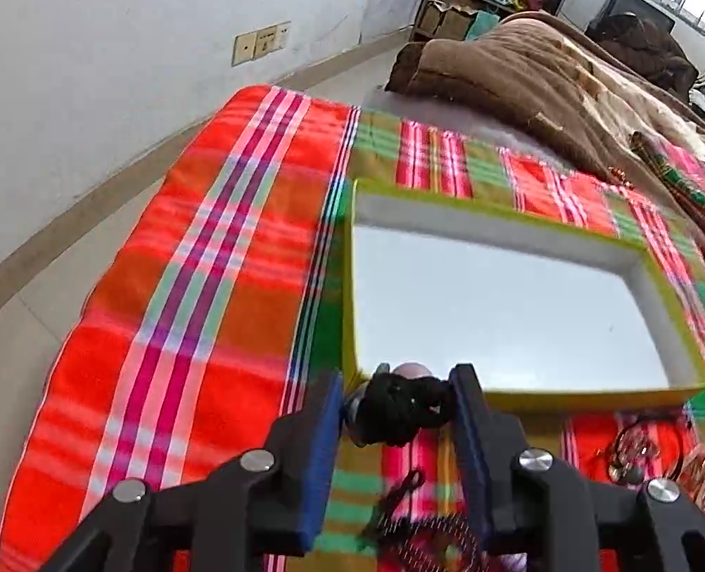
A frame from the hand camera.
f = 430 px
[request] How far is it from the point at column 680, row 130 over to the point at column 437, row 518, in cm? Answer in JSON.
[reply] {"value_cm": 127.2}
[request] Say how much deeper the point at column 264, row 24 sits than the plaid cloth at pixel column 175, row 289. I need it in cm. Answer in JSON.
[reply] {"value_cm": 80.3}
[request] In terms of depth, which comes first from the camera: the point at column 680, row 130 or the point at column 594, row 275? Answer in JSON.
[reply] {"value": "point at column 594, row 275"}
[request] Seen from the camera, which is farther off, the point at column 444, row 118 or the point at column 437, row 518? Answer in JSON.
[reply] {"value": "point at column 444, row 118"}
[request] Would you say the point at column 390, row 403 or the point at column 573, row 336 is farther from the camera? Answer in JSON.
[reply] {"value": "point at column 573, row 336"}
